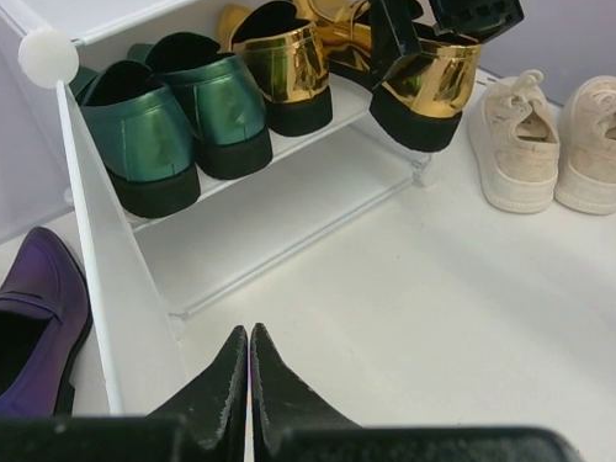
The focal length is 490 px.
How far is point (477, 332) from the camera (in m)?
0.507
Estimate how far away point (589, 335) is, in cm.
49.0
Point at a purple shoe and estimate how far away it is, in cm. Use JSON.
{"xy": [31, 328], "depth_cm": 48.7}
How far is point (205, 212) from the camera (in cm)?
65.6
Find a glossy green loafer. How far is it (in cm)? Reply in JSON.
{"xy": [212, 84], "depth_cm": 42.0}
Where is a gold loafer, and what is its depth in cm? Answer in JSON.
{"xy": [277, 43], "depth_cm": 46.2}
